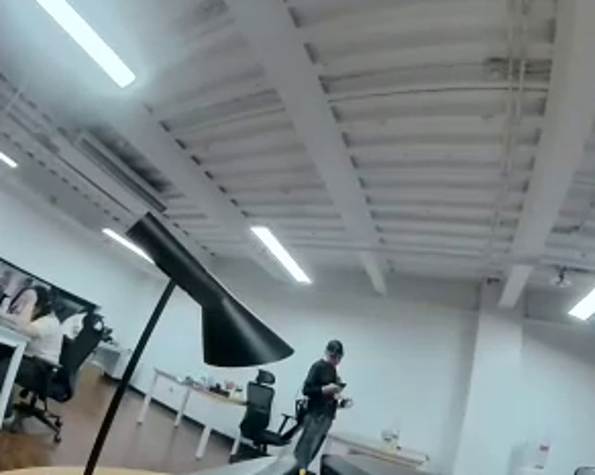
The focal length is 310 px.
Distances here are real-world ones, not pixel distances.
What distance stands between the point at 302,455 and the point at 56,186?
215.16 inches

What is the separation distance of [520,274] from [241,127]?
10.396 feet

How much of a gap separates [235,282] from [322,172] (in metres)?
3.65

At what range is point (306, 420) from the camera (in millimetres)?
2836

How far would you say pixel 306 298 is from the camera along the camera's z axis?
16.180ft

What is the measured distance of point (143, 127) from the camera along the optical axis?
2998 mm

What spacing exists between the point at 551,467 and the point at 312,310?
4.03 m

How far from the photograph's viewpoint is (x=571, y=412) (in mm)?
2608

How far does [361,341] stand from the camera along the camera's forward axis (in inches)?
165.06

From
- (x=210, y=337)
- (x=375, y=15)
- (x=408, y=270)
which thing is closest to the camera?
(x=210, y=337)

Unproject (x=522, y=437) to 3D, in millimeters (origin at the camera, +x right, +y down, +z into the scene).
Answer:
(2770, 2343, 2702)

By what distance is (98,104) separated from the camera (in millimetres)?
2622

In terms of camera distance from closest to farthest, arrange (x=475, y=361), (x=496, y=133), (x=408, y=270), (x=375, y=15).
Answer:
(x=375, y=15), (x=496, y=133), (x=475, y=361), (x=408, y=270)

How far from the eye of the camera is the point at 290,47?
189.9 cm

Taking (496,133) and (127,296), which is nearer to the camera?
(496,133)

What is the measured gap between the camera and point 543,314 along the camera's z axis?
334.4cm

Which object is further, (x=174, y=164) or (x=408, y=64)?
(x=174, y=164)

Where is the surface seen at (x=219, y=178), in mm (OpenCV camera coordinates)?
(-944, -728, 3754)

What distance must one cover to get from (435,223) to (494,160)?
1060mm

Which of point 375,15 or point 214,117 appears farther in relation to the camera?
point 214,117

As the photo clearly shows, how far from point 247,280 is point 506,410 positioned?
4.54 meters

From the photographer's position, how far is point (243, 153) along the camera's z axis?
10.605 ft

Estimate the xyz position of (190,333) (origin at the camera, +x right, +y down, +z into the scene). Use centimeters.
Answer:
(-201.0, 172.2, 540.2)
